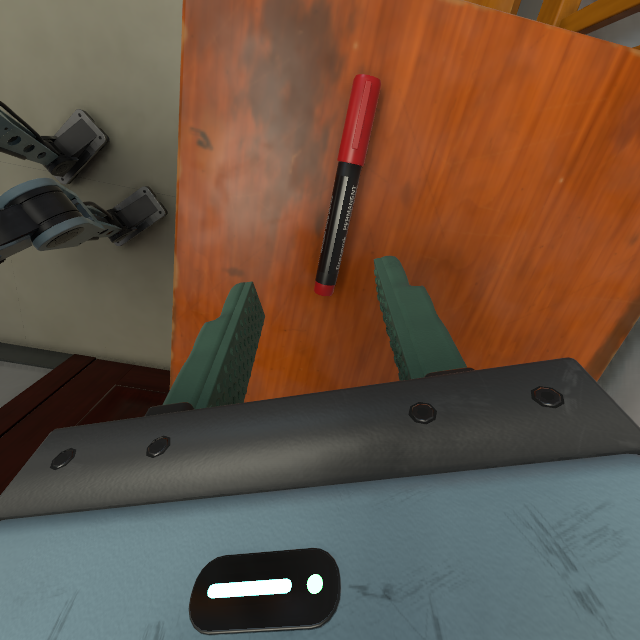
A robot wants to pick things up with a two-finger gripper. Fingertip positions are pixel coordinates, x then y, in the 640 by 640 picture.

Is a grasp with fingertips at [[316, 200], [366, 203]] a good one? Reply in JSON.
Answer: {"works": true}

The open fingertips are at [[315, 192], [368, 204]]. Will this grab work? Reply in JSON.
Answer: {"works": true}

